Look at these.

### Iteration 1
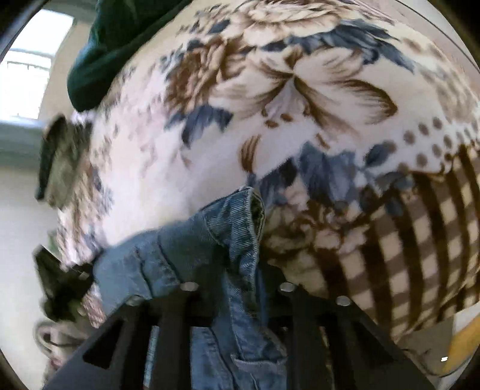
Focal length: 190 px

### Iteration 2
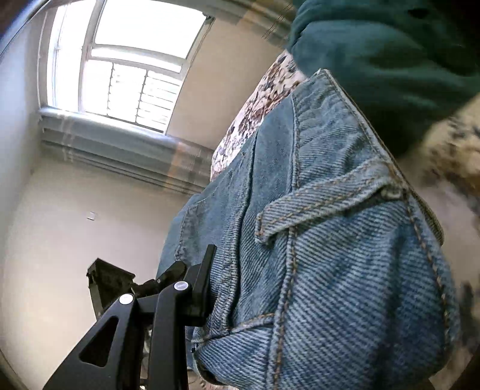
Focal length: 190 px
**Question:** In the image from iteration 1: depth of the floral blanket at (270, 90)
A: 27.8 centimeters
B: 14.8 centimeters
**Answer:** B

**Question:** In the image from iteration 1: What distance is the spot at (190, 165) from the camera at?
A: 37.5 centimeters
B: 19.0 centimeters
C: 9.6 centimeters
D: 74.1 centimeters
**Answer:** B

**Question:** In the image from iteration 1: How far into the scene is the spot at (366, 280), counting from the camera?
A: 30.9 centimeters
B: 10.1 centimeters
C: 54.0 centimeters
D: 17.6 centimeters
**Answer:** B

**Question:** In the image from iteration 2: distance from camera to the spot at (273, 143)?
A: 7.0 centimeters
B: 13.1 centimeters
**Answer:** B

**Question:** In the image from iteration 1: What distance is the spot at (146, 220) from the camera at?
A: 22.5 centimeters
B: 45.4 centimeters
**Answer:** A

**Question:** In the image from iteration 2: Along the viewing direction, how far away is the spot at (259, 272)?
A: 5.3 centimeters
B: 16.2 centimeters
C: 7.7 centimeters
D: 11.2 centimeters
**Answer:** C

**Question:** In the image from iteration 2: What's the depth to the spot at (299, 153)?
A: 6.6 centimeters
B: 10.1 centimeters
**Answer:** B

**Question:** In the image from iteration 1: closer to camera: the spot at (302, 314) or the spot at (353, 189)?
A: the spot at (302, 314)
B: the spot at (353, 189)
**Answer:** A

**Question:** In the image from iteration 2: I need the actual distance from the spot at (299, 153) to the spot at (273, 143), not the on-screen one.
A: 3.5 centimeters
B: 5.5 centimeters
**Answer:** A

